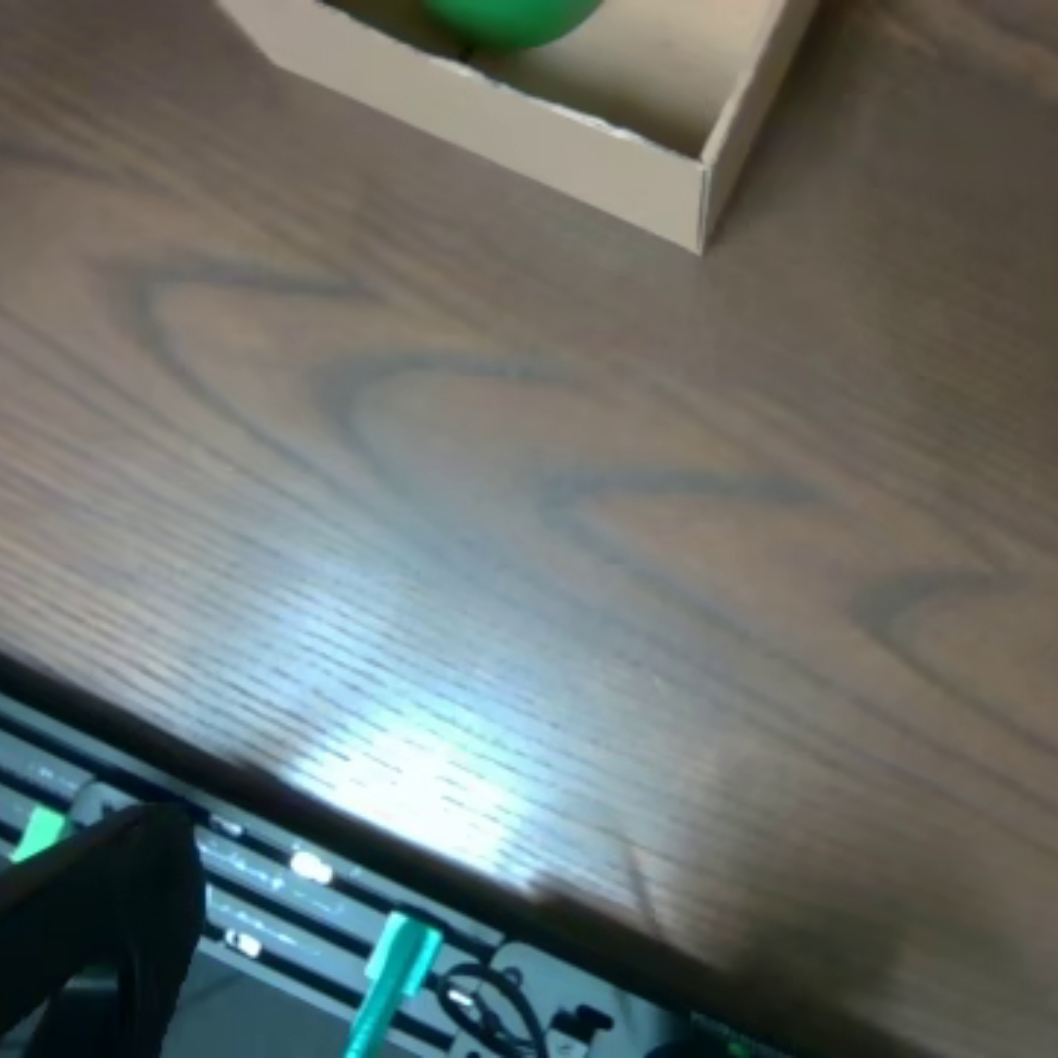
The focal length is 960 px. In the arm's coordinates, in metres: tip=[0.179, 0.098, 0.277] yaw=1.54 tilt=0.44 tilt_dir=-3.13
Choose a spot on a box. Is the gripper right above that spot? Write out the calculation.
Box: at (601, 145)
Spot straight below the gripper: (664, 620)
Gap right in the picture ≈ -0.021 m
Gap up in the picture ≈ 0.157 m
Picture right, in the arm's axes = (cos(yaw), sin(yaw)) = (cos(1.54), sin(1.54)) = (0.031, 1.000)
Picture up, in the arm's axes = (-sin(yaw), cos(yaw)) = (-1.000, 0.031)
Move = gap right × picture right + gap up × picture up = -0.021 × (0.031, 1.000) + 0.157 × (-1.000, 0.031) = (-0.158, -0.016) m
Goal = tip + move = (0.179, 0.098) + (-0.158, -0.016) = (0.021, 0.082) m
Length of the move = √((-0.158)² + (-0.016)²) = 0.159 m
Lined up (within 0.02 m)? 0.159 ≥ 0.02, so no
